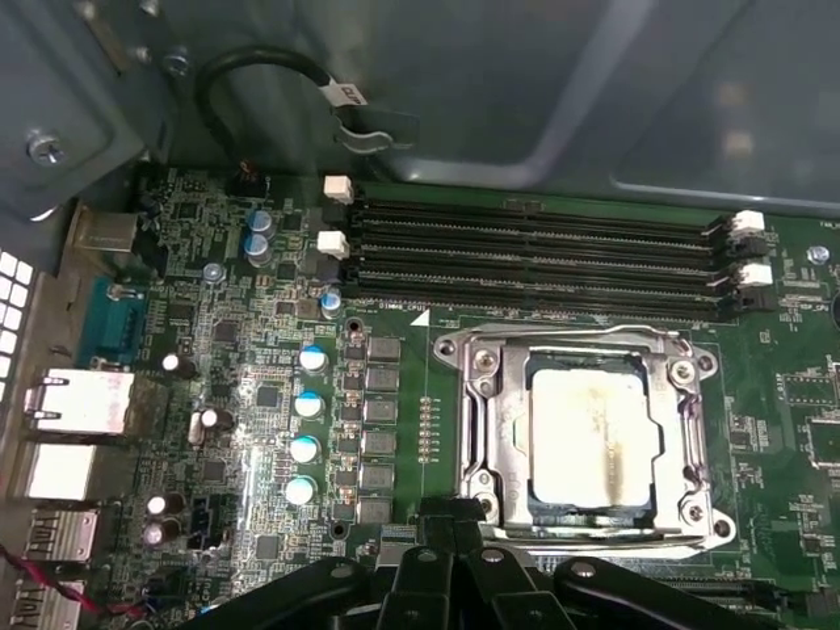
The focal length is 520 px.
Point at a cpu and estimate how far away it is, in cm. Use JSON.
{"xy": [589, 435], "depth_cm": 17.1}
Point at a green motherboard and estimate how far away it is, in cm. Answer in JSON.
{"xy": [263, 394], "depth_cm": 17.3}
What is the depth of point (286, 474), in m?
0.167
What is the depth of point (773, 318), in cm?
19.7
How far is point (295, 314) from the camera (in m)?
0.181
